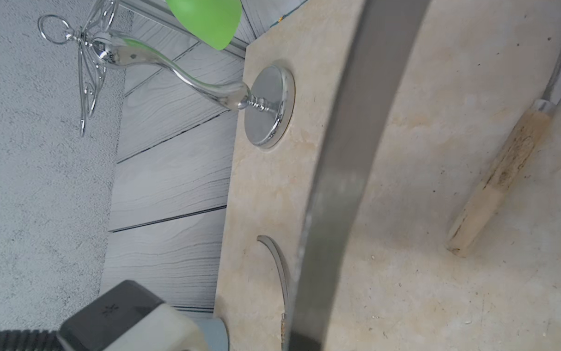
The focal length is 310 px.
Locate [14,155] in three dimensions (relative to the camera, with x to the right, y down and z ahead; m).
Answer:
(-0.433, -0.029, 0.551)

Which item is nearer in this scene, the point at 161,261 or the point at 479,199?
the point at 479,199

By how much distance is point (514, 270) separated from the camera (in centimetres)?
23.7

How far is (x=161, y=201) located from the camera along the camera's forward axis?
0.66 metres

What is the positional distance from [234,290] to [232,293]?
0.01 m

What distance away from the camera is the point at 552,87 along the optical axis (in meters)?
0.23

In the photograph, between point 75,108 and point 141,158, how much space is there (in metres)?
0.13

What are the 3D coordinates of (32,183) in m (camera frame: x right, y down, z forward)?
(-0.415, 0.015, 0.562)

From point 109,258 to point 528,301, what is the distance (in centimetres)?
65.1

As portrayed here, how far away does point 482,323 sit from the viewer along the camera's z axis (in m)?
0.25

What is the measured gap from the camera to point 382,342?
12.87 inches

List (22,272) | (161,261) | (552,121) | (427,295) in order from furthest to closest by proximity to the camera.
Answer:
1. (161,261)
2. (22,272)
3. (427,295)
4. (552,121)

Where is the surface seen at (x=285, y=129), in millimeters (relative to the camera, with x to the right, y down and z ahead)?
(11, -73, 547)

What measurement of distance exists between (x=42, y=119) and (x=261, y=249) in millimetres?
429

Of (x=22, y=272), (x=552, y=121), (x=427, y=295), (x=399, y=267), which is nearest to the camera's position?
(x=552, y=121)

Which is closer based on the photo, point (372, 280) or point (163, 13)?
point (372, 280)

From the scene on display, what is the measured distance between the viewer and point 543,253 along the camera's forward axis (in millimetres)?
223

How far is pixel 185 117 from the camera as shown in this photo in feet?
2.26

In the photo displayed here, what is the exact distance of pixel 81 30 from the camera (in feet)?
1.43

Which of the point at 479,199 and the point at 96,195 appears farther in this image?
the point at 96,195

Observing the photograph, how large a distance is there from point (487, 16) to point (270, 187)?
38.5 cm

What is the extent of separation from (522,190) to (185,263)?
0.63 meters

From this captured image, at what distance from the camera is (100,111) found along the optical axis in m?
0.62
